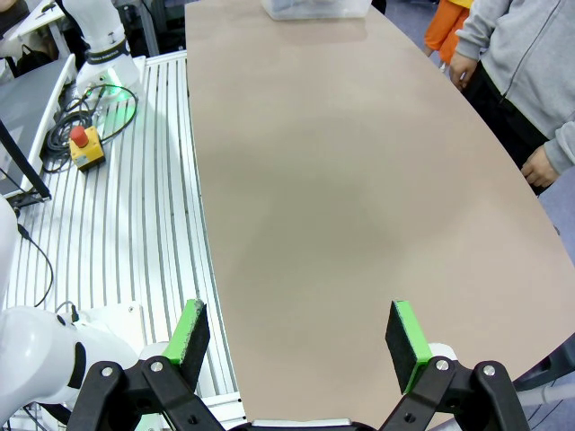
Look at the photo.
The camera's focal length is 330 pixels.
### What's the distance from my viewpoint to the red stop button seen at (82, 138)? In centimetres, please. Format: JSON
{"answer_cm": 60.8}

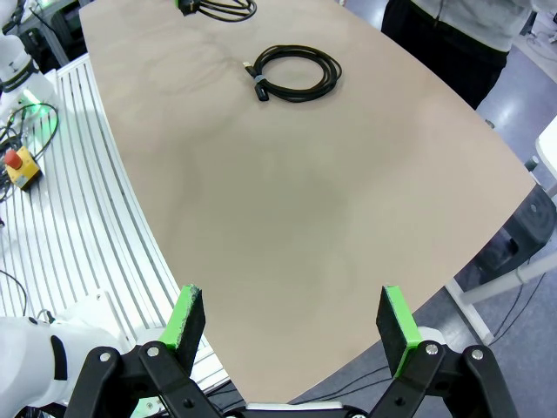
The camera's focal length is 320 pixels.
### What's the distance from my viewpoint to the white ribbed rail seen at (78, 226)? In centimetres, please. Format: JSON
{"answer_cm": 56.2}

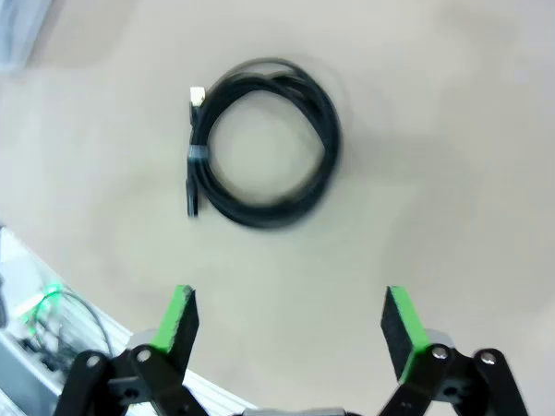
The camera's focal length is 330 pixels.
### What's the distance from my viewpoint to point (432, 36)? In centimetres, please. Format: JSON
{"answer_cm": 23.5}

